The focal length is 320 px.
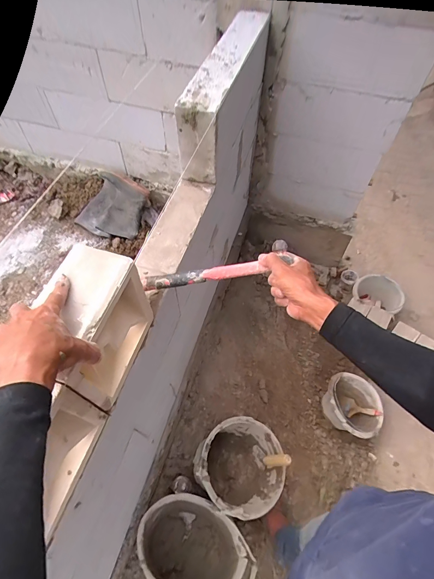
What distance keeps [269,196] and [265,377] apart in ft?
2.651

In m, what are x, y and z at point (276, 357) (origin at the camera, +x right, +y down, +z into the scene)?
(0.269, 0.309, 1.429)

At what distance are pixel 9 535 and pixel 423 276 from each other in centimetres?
198.1

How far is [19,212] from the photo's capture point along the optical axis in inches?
59.94

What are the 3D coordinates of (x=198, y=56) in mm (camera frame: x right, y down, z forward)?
(-61, -764, 1044)

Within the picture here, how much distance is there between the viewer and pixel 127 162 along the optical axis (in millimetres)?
1464

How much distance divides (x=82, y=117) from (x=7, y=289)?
792 mm

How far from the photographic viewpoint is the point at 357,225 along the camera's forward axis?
2003 millimetres

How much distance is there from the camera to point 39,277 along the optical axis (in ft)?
4.581

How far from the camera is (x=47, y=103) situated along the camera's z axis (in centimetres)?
128.0

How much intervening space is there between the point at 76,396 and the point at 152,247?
1.266ft

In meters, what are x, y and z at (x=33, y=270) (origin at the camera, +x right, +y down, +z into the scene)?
(-0.812, -0.082, 1.404)

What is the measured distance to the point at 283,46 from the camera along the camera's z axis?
0.904m

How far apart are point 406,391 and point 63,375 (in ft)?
1.449

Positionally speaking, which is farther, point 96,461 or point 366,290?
point 366,290

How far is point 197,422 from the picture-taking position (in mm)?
1203

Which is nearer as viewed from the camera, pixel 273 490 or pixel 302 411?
pixel 273 490

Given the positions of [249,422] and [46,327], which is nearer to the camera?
[46,327]

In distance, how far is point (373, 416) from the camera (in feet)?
4.241

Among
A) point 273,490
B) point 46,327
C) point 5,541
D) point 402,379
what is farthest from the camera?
point 273,490

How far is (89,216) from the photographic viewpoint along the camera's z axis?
1514 mm

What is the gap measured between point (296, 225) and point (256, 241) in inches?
8.55

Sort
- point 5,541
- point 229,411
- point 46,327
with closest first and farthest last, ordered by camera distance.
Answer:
point 5,541 < point 46,327 < point 229,411
